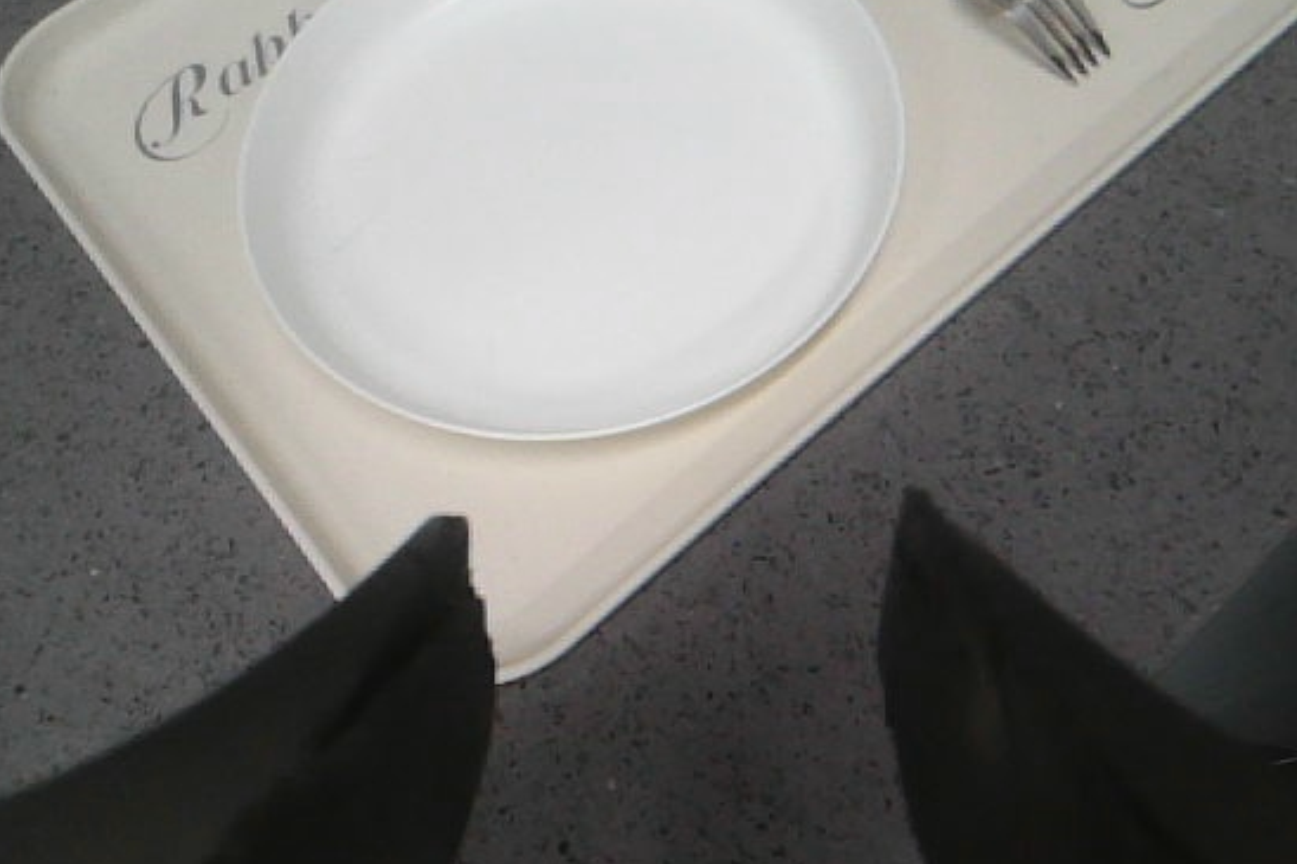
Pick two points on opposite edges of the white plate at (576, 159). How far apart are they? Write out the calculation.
Real span ≈ 18.4 cm
Edge pixels: (242, 165), (900, 165)
Apparent span = 900 - 242 = 658 px
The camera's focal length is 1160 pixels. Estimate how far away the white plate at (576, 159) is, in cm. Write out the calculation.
Depth = focal length * real span / apparent span = 1160 * 18.4 / 658 = 32.4 cm
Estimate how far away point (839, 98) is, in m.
0.34
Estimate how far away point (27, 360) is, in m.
0.33
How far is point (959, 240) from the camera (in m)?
0.32
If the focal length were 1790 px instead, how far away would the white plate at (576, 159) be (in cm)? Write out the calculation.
Depth = focal length * real span / apparent span = 1790 * 18.4 / 658 = 50.1 cm
